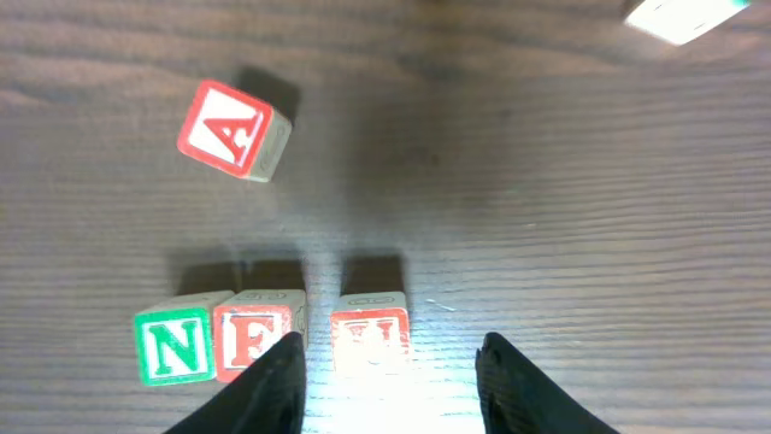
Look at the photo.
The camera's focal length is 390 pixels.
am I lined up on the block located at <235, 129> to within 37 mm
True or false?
False.

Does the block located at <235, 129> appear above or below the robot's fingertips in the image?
Above.

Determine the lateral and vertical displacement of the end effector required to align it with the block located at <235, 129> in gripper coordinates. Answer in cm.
Left by 5.8 cm, up by 3.7 cm.

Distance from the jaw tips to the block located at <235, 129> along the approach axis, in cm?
~7.8 cm.

